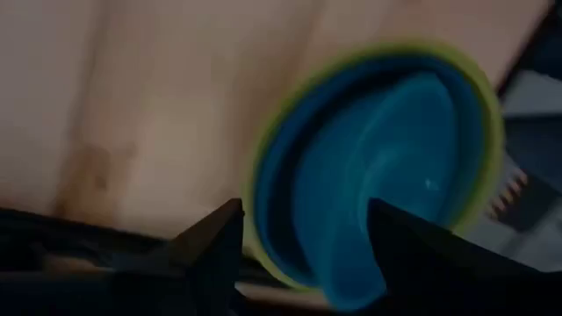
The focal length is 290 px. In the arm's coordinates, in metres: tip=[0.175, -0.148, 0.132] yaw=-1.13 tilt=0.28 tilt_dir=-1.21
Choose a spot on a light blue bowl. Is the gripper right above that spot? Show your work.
Light blue bowl: pixel (283, 179)
Spot straight below the gripper: (272, 157)
Error right in the image ≈ 0.007 m
Error up in the image ≈ -0.016 m
Image right, in the arm's axes = (cos(yaw), sin(yaw)) = (cos(-1.13), sin(-1.13)) = (0.427, -0.904)
Image up, in the arm's axes = (-sin(yaw), cos(yaw)) = (0.904, 0.427)
Move = error right × image right + error up × image up = 0.007 × (0.427, -0.904) + (-0.016) × (0.904, 0.427) = (-0.011, -0.013) m
Target = tip + move = (0.175, -0.148) + (-0.011, -0.013) = (0.164, -0.161) m
Length of the move = √((-0.011)² + (-0.013)²) = 0.017 m
Lined up (within 0.02 m)? 0.017 < 0.02, so yes
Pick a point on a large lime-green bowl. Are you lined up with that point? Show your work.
Large lime-green bowl: pixel (487, 132)
Spot straight below the gripper: (272, 157)
Error right in the image ≈ 0.148 m
Error up in the image ≈ 0.005 m
Image right, in the arm's axes = (cos(yaw), sin(yaw)) = (cos(-1.13), sin(-1.13)) = (0.427, -0.904)
Image up, in the arm's axes = (-sin(yaw), cos(yaw)) = (0.904, 0.427)
Move = error right × image right + error up × image up = 0.148 × (0.427, -0.904) + 0.005 × (0.904, 0.427) = (0.068, -0.132) m
Target = tip + move = (0.175, -0.148) + (0.068, -0.132) = (0.243, -0.280) m
Length of the move = √(0.068² + (-0.132)²) = 0.148 m
Lined up (within 0.02 m)? 0.148 ≥ 0.02, so no
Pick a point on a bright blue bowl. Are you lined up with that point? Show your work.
Bright blue bowl: pixel (385, 183)
Spot straight below the gripper: (272, 157)
Error right in the image ≈ 0.077 m
Error up in the image ≈ -0.026 m
Image right, in the arm's axes = (cos(yaw), sin(yaw)) = (cos(-1.13), sin(-1.13)) = (0.427, -0.904)
Image up, in the arm's axes = (-sin(yaw), cos(yaw)) = (0.904, 0.427)
Move = error right × image right + error up × image up = 0.077 × (0.427, -0.904) + (-0.026) × (0.904, 0.427) = (0.009, -0.081) m
Target = tip + move = (0.175, -0.148) + (0.009, -0.081) = (0.184, -0.229) m
Length of the move = √(0.009² + (-0.081)²) = 0.081 m
Lined up (within 0.02 m)? 0.081 ≥ 0.02, so no
